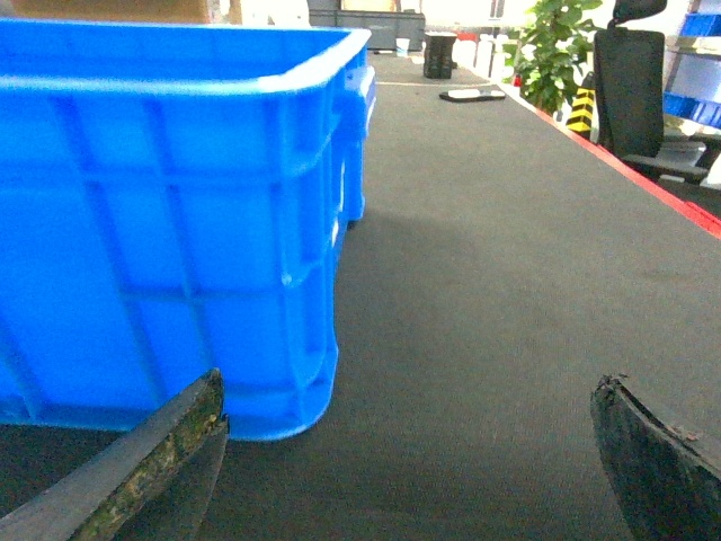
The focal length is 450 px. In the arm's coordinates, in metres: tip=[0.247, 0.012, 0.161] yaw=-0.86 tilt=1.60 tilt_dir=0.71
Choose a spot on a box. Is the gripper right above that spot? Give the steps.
Box: at (170, 215)
Where the gripper would land: below the image
Offset right in the image ≈ -0.079 m
Offset up in the image ≈ 0.071 m
Image right, in the arm's axes = (cos(yaw), sin(yaw)) = (cos(-0.86), sin(-0.86)) = (0.652, -0.758)
Image up, in the arm's axes = (-sin(yaw), cos(yaw)) = (0.758, 0.652)
Move = offset right × image right + offset up × image up = -0.079 × (0.652, -0.758) + 0.071 × (0.758, 0.652) = (0.002, 0.106) m
New position = tip + move = (0.247, 0.012) + (0.002, 0.106) = (0.249, 0.118) m
Length of the move = √(0.002² + 0.106²) = 0.106 m
Lined up (within 0.02 m)? 0.106 ≥ 0.02, so no
